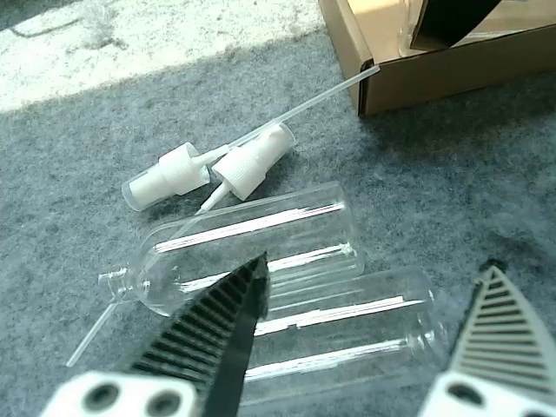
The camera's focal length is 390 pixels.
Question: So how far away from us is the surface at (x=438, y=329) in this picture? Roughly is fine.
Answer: 17cm

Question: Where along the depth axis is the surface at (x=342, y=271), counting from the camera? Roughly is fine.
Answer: 18cm

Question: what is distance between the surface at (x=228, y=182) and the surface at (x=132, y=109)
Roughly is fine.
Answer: 9cm

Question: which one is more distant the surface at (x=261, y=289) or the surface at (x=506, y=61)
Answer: The surface at (x=506, y=61)

